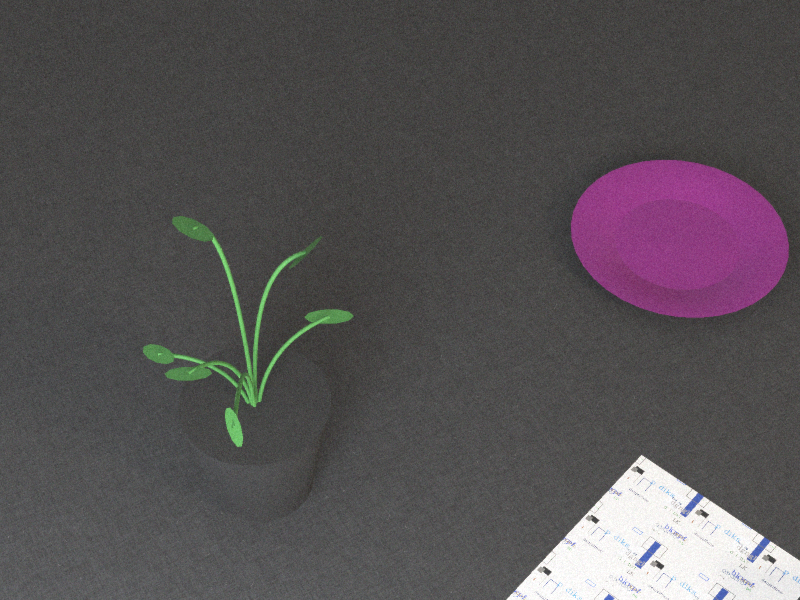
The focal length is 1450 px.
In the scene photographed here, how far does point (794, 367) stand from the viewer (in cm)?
158.4

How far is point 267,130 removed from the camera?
1.825m

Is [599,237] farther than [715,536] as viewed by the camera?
Yes

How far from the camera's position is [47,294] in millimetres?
1643

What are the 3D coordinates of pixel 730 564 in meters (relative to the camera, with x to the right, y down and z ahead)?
(0.325, 0.260, 1.422)

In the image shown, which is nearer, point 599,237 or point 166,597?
point 166,597

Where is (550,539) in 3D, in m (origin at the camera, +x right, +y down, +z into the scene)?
(0.150, 0.238, 1.439)

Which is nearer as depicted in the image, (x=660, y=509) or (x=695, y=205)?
(x=660, y=509)

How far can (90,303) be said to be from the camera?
1.635m

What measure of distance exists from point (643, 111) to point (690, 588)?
690 millimetres

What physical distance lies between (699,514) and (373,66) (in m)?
0.768

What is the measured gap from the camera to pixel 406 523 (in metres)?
1.449

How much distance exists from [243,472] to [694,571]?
0.452m

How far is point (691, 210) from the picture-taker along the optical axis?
1734mm

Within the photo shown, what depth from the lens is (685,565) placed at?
142.1 cm

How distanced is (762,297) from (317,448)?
0.561 metres

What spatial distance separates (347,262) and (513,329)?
0.213m

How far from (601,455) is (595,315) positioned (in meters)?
0.191

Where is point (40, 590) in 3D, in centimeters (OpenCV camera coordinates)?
(-34.7, 28.1, 139.7)

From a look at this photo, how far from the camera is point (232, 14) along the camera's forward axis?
197.6cm

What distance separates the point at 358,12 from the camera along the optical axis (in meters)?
1.981
